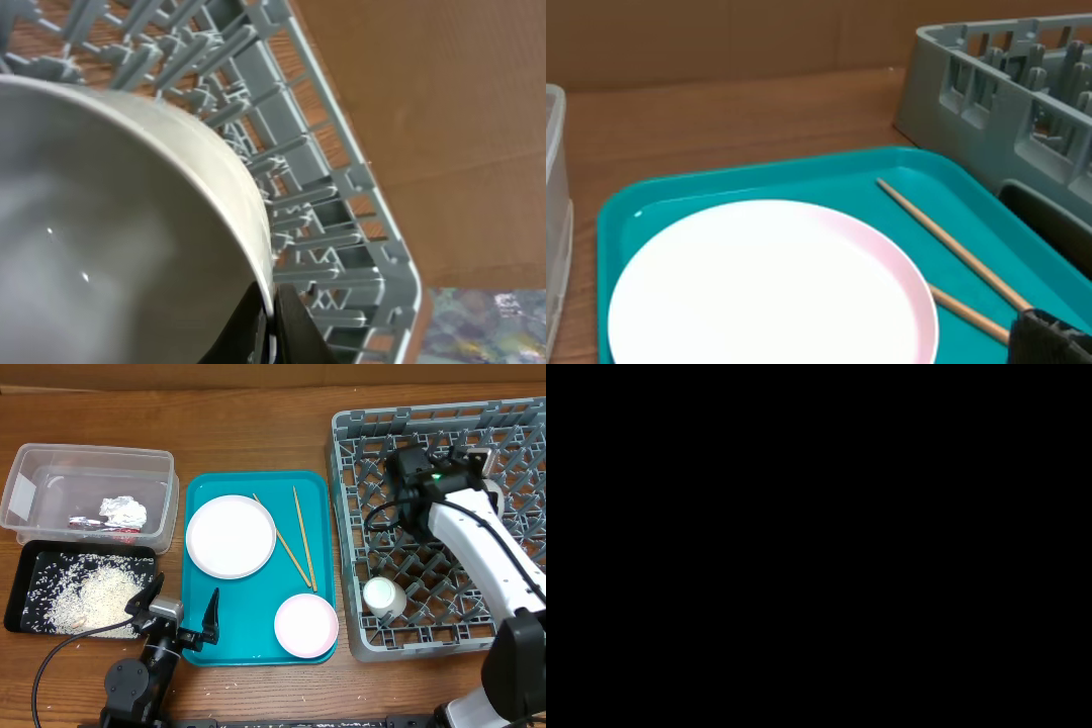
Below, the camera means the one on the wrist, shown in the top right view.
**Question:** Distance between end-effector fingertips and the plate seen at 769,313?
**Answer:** 220 mm

